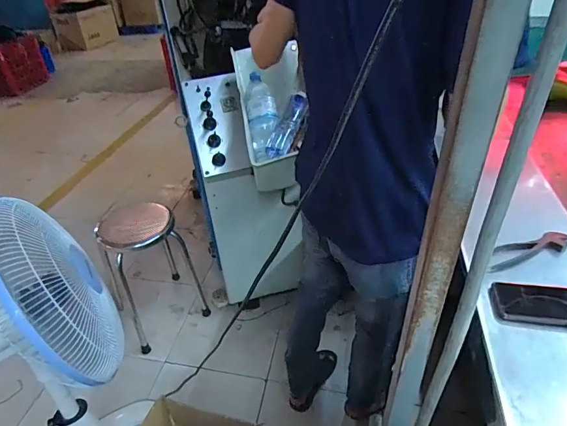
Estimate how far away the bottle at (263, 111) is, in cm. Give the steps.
Opposite edges: (254, 71), (269, 158)
Physical size ≈ 25.7 cm
Apparent size = √((269 − 254)² + (158 − 71)²) = 88 px
Focal length ≈ 400 px
Depth = focal length × physical size / apparent size = 400 × 25.7 / 88 = 116.8 cm
